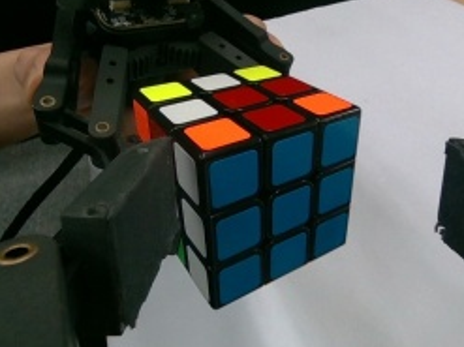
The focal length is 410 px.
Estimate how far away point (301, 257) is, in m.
0.141
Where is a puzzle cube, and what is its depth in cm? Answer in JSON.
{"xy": [263, 132], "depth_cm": 11.7}
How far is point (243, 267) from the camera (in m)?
0.128
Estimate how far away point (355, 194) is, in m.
0.299
